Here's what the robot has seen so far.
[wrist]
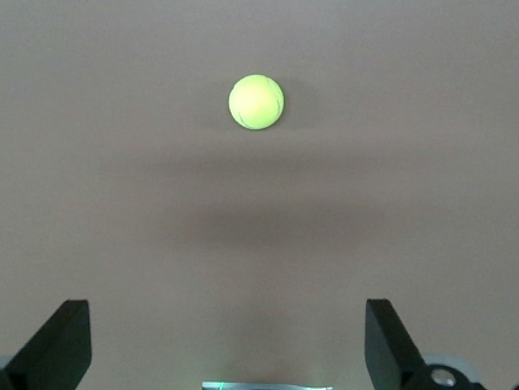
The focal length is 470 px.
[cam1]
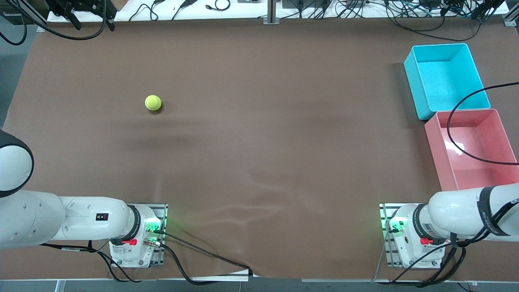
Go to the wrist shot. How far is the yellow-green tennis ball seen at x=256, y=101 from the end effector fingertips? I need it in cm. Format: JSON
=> {"answer_cm": 40.2}
